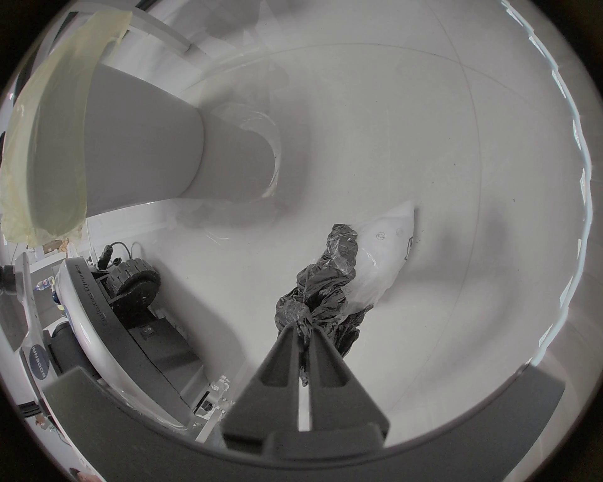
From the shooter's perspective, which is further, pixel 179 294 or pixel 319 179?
pixel 179 294

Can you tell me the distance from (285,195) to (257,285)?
14.5cm

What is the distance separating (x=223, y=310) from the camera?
0.29 m

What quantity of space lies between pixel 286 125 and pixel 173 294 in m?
0.42

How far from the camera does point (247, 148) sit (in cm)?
19.9

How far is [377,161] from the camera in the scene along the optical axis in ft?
0.56

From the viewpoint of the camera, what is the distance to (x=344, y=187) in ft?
0.61

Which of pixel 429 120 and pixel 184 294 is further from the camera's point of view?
pixel 184 294

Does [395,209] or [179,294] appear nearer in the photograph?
[395,209]

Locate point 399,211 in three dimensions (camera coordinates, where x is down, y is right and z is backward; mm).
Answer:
(-35, 115, -172)

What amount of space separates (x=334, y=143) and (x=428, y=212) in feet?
0.47

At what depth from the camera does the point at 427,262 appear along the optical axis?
0.604 feet

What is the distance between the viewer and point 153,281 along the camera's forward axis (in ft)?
1.00

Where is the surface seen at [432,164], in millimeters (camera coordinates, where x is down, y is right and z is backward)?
(-93, 160, -153)

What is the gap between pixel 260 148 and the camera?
0.642 feet

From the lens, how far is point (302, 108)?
0.557ft

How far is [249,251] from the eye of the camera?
0.24 m

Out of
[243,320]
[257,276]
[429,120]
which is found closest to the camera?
[429,120]

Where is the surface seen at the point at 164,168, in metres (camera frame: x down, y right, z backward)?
(-0.097, -0.182, -0.166)

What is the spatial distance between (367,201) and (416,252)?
0.09m

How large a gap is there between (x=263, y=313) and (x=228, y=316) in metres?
0.09

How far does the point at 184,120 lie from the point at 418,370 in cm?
60.5

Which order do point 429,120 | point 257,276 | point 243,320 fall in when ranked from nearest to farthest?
1. point 429,120
2. point 257,276
3. point 243,320
